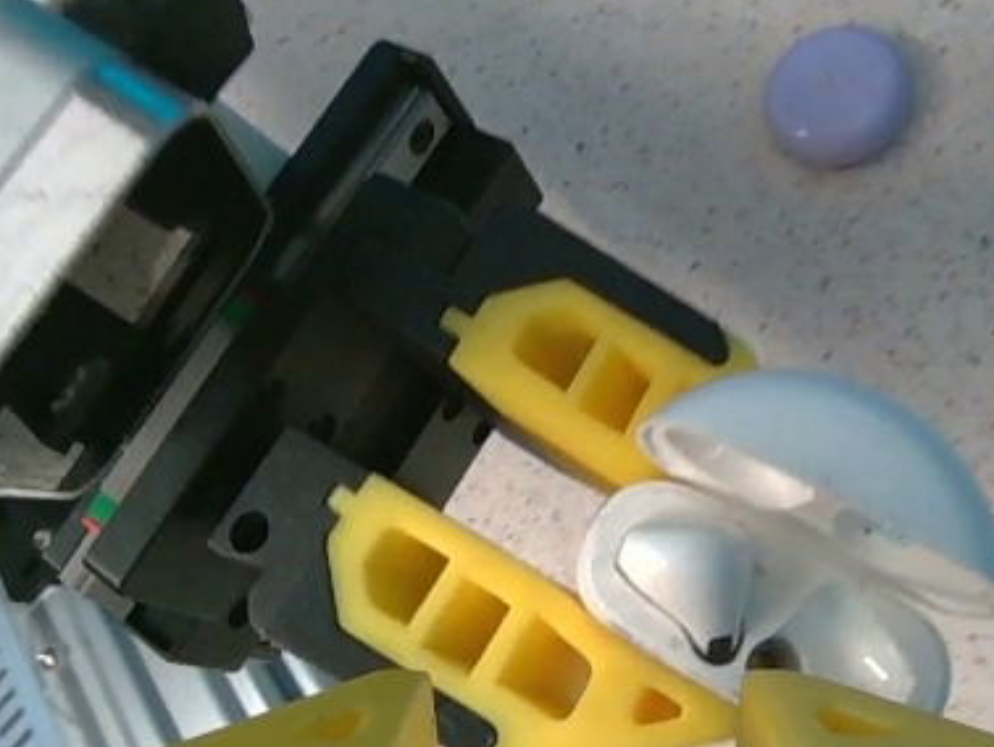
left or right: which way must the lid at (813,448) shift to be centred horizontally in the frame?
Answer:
left
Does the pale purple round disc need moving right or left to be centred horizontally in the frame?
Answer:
left
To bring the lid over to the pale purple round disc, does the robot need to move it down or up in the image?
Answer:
up
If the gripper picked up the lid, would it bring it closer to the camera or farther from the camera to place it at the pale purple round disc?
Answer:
farther
